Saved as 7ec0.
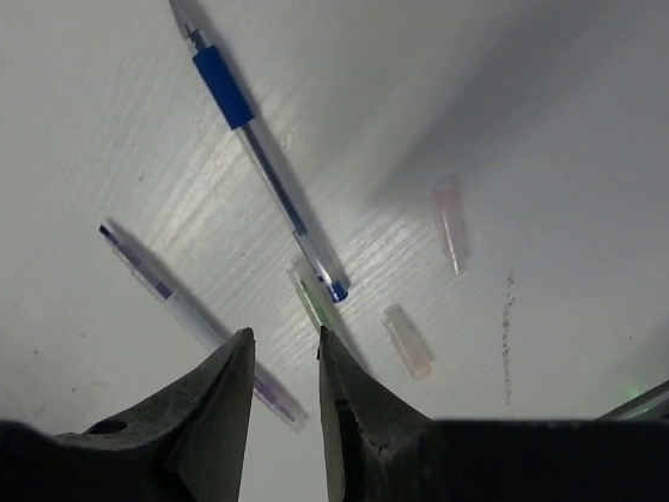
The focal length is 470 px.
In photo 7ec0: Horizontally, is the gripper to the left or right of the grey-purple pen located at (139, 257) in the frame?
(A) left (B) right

B

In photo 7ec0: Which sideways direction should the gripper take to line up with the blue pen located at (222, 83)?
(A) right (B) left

B

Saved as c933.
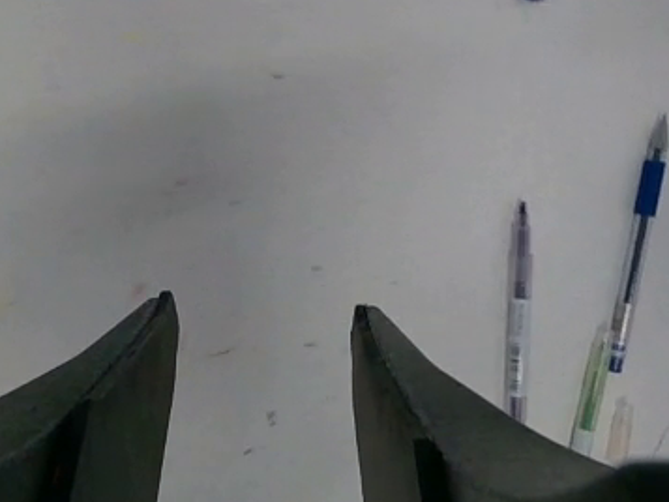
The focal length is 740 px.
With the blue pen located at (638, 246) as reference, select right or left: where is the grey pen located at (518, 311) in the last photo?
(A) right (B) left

B

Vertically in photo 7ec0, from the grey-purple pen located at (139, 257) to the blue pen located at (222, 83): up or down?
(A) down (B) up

B

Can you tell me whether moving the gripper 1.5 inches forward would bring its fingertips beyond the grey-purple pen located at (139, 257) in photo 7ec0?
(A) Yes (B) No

B

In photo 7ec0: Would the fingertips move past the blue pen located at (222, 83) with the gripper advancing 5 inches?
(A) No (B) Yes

B

